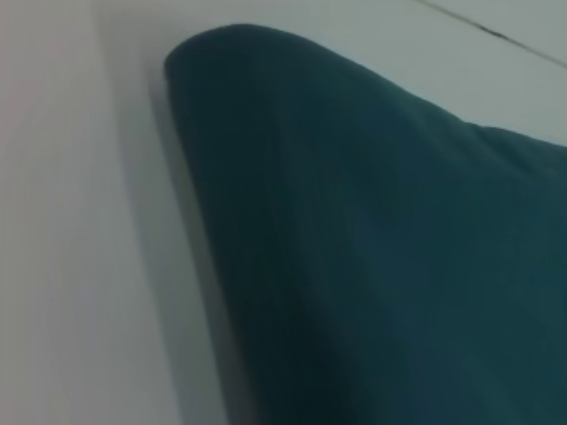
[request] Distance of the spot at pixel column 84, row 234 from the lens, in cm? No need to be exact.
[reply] 22 cm
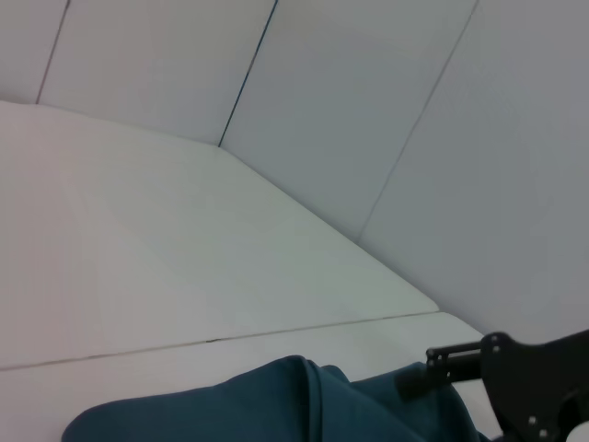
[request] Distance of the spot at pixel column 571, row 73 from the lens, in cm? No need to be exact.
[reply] 77 cm
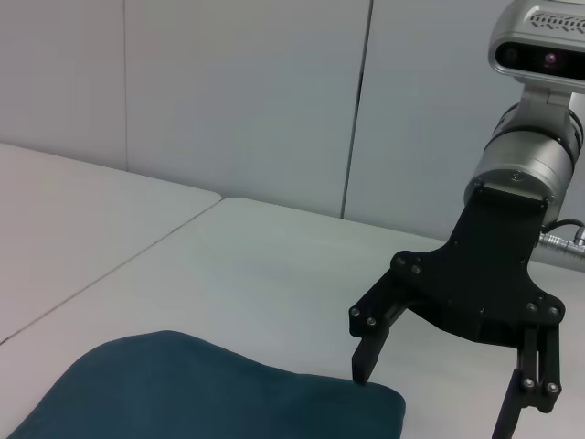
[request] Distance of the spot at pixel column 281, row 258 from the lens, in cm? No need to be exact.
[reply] 71 cm
